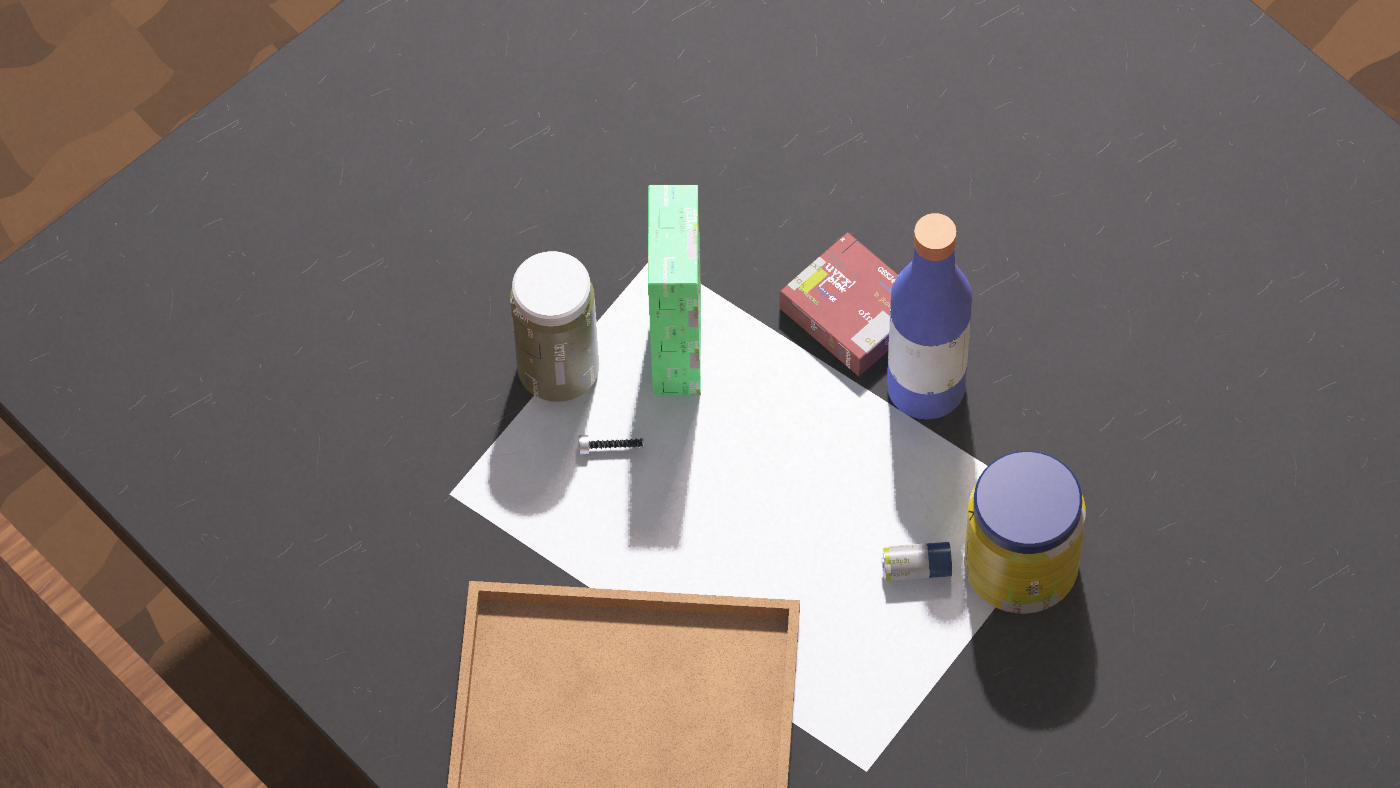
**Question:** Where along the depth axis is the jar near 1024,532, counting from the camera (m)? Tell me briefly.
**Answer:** Somewhere near 3.31m.

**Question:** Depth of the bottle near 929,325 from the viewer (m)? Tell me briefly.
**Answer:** Close to 3.36m.

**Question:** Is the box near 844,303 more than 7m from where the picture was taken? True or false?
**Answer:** false

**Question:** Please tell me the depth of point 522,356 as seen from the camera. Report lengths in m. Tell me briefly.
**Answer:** Roughly 3.45m.

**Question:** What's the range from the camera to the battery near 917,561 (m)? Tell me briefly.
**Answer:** Its depth is about 3.40m.

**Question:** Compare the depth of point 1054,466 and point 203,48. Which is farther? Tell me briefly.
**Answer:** My answer is point 203,48.

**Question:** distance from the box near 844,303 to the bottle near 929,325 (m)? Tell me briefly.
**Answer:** 0.15m

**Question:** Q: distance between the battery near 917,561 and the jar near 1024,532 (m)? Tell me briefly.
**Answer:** About 0.12m.

